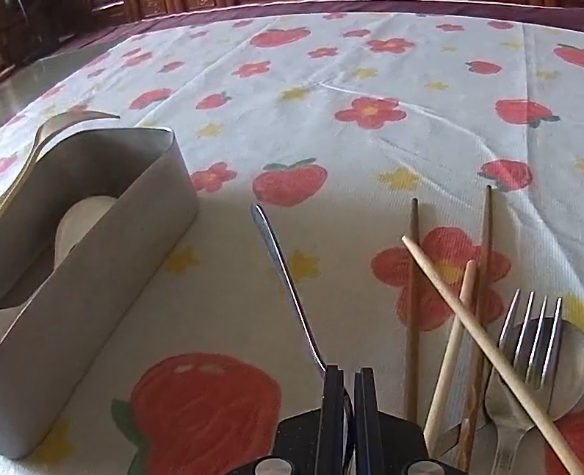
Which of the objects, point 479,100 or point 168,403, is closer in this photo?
point 168,403

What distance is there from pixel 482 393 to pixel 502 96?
0.283m

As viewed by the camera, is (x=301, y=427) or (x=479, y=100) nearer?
(x=301, y=427)

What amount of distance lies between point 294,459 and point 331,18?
0.627 meters

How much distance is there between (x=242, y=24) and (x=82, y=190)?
44.8 cm

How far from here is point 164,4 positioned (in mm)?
1453

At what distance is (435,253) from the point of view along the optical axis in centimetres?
22.7

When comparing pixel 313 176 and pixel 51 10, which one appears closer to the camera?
pixel 313 176

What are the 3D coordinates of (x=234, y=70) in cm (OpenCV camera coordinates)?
(-6.8, -18.8, 48.7)

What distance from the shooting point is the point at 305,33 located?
556 millimetres

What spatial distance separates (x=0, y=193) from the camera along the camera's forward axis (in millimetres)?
401

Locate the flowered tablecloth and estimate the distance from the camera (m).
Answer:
(498, 69), 0.391 m

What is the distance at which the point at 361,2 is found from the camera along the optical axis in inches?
42.51

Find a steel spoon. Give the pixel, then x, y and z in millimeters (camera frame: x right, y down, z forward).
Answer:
(285, 277), at (-4, 21, 236)

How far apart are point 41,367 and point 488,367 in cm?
20.0

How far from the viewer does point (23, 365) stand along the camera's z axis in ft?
0.567

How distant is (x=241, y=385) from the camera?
0.192 metres

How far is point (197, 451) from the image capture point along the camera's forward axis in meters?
0.171

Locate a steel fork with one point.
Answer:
[531,334]

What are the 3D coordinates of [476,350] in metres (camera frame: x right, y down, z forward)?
(0.077, 0.047, 0.175)
